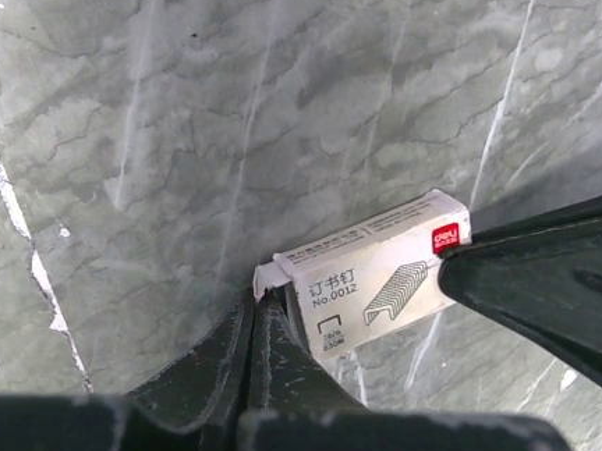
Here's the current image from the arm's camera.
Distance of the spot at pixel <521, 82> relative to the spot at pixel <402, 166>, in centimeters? 4.5 centimeters
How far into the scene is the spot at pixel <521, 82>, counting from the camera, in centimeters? 16.5 centimeters
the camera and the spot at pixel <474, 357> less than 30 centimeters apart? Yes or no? yes
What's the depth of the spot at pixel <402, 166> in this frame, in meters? 0.158 meters
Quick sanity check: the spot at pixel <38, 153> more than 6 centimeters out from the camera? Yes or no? yes
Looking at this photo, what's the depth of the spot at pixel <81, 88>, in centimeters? 11.9 centimeters
